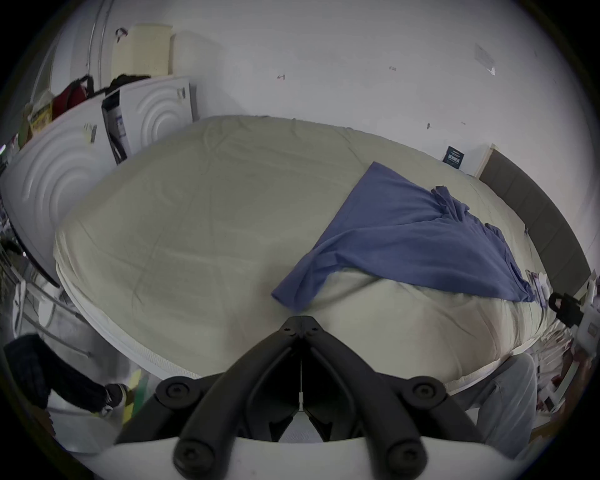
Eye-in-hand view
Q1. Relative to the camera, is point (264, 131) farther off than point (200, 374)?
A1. Yes

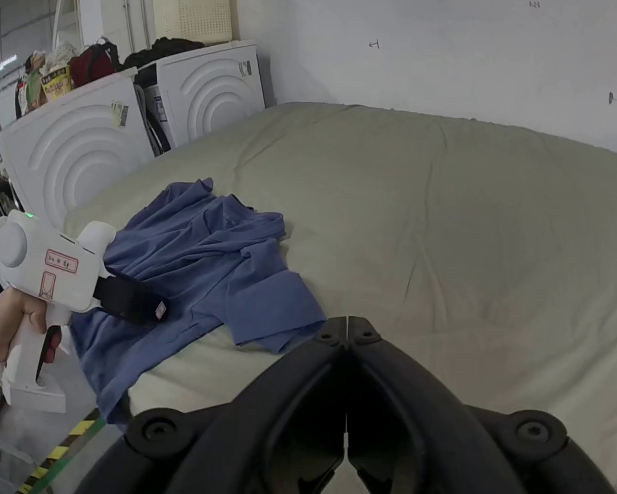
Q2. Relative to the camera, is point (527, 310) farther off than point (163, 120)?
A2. No

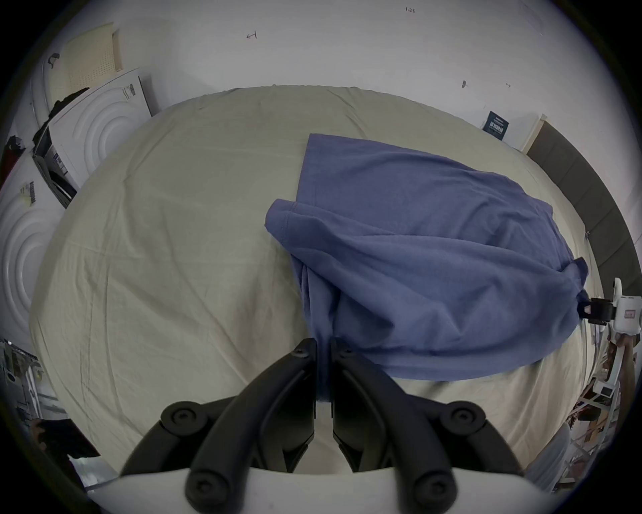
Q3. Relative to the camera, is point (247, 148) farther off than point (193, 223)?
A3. Yes

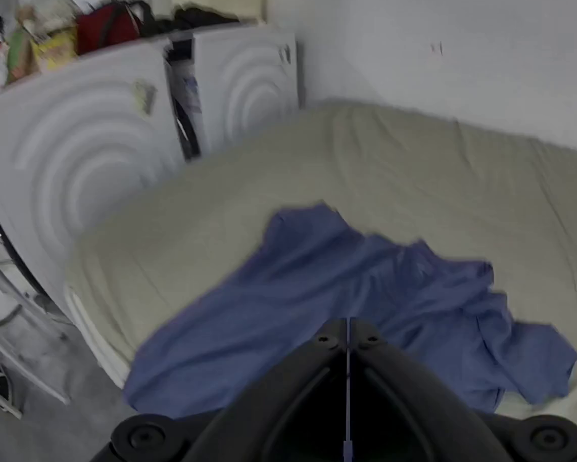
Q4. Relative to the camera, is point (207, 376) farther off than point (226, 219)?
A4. No

